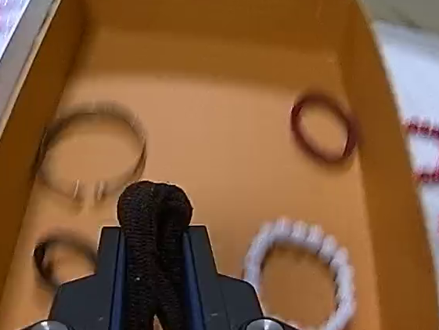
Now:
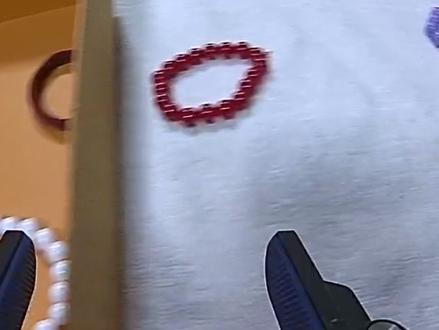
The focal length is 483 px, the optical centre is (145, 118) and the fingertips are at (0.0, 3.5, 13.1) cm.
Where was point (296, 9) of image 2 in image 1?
out of view
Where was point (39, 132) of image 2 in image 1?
[301, 159]
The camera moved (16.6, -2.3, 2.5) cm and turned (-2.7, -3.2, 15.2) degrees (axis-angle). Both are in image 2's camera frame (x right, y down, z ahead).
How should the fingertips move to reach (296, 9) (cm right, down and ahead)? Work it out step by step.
In image 1: out of view, so can't triangulate
Depth ≈ 29.5 cm
Right of the camera ≈ 9.8 cm
Down from the camera ≈ -7.0 cm
Offset = (right, down, depth) − fingertips = (9.8, -7.0, 29.5) − (0.0, 3.5, 13.1) = (9.8, -10.5, 16.4) cm
Is that point where the fingertips would close? no
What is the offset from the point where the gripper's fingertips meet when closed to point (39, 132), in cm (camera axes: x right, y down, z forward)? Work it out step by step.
In image 1: (301, 159)
Lens distortion: small
With the camera's turn undone = (301, 159) rotated by (2.7, 3.2, -15.2) degrees = (333, 90)
Disparity in x = 333 − 39 = 294 px
Pixels from centre = 333 − 145 = 188 px
Depth = (focal length × move right − pixels from centre × move ahead) / disparity = (483 × 16.6 − 188 × 2.5) / 294 = (8017.8 − 470) / 294 = 7547.8 / 294 = 25.7 cm
Right of the camera = (x − centre x) × depth / focal length = (39 − 145) × 25.7 / 483 = -5.6 cm
Down from the camera = (y − centre y) × depth / focal length = (132 − 118) × 25.7 / 483 = 0.7 cm
Offset = (right, down, depth) − fingertips = (-5.6, 0.7, 25.7) − (0.0, 3.5, 13.1) = (-5.6, -2.8, 12.6) cm
Is that point where the fingertips would close? no
